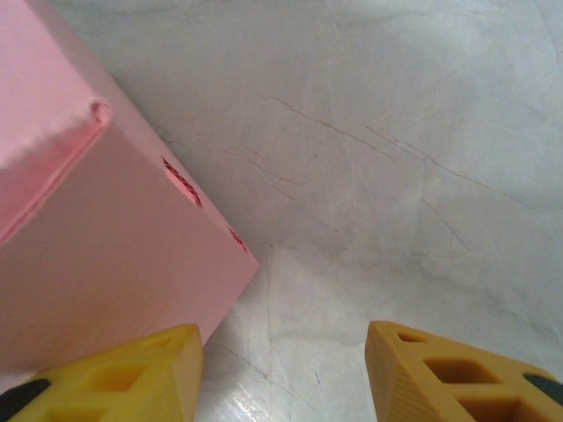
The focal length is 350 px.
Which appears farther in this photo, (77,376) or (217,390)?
(217,390)

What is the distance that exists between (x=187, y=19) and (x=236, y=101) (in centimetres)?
5.9

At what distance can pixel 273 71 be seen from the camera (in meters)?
0.169

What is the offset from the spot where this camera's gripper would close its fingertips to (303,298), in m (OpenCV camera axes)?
(0.010, 0.003, 0.059)

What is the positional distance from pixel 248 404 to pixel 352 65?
16.1 centimetres

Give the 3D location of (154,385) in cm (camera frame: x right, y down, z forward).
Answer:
(-2.3, 3.2, 6.3)

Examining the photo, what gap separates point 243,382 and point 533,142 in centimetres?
15.7

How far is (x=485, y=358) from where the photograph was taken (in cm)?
6.8

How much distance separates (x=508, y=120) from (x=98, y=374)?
6.29 inches

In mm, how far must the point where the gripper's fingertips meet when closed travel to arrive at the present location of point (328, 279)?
61

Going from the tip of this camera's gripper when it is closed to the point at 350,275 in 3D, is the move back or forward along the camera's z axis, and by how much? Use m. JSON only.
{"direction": "forward", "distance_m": 0.054}

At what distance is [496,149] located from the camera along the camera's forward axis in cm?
13.6

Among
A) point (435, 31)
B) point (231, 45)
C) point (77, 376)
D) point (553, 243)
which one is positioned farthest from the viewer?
point (231, 45)

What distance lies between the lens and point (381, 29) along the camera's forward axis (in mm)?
155

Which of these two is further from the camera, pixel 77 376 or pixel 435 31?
pixel 435 31

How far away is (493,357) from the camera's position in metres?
0.069

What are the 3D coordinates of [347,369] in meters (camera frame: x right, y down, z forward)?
(0.029, 0.066, 0.143)

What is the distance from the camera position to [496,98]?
0.452 ft

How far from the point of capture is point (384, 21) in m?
0.155

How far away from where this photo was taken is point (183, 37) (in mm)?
187

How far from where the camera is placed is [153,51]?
0.192 meters

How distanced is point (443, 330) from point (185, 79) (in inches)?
6.72

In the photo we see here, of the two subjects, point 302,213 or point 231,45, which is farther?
point 231,45

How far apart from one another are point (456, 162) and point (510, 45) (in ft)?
0.170

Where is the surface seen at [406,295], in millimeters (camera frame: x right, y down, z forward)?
(53, 34, 140)

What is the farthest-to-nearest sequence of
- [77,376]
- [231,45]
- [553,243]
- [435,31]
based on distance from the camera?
[231,45], [435,31], [553,243], [77,376]

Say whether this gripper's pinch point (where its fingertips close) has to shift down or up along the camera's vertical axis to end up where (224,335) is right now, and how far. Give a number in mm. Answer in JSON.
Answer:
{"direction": "down", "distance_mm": 22}
